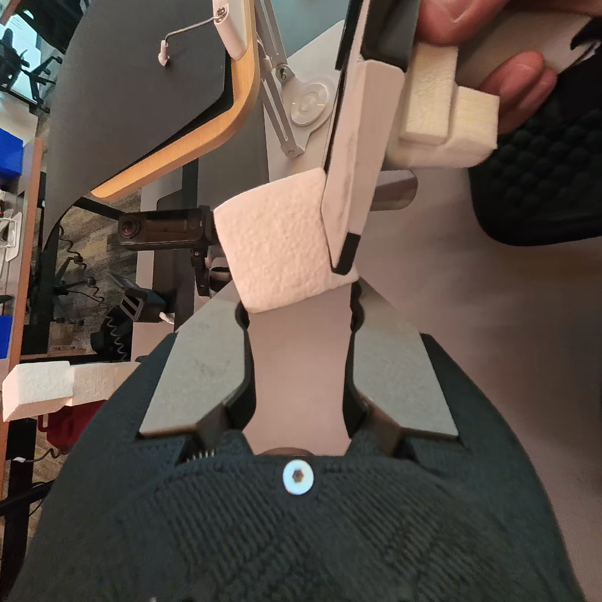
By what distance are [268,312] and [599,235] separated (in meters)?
0.360

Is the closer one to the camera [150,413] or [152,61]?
[150,413]

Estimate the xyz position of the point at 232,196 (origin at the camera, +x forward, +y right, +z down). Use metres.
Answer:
(0.449, -0.122, -0.186)

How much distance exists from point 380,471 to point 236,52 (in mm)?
291

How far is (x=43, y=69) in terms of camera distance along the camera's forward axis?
10.493ft

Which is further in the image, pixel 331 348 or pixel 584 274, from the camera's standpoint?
pixel 331 348

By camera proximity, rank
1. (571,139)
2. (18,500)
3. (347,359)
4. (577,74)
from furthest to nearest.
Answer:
(18,500) → (571,139) → (577,74) → (347,359)

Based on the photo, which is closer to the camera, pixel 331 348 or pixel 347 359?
pixel 347 359

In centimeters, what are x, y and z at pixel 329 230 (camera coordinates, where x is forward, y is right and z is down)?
(9.5, 1.1, -2.7)

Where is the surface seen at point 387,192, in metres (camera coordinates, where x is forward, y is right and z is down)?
(0.151, 0.052, -0.065)

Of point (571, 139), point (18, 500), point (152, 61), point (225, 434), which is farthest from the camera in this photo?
point (18, 500)

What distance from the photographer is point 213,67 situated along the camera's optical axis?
0.698ft

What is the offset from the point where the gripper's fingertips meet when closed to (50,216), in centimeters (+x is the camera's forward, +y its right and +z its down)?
(21.1, -35.9, -10.6)

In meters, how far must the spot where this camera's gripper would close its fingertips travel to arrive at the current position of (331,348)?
0.199

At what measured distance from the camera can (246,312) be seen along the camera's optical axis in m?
0.115

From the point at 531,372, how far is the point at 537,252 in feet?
0.371

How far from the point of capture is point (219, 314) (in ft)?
0.330

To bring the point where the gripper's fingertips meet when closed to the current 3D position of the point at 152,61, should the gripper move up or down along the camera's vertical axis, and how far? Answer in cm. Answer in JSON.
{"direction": "up", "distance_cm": 23.2}

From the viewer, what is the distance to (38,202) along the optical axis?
1285mm

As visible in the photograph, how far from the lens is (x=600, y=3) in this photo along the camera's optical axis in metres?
0.099

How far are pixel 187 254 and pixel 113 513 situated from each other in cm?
49.7

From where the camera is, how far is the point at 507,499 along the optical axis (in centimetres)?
5.0

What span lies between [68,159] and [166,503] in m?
0.483

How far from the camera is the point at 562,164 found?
224mm

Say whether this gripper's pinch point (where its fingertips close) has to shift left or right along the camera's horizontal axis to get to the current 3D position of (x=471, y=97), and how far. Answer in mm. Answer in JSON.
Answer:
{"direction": "right", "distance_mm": 60}

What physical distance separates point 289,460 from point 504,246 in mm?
303

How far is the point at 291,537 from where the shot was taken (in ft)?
0.139
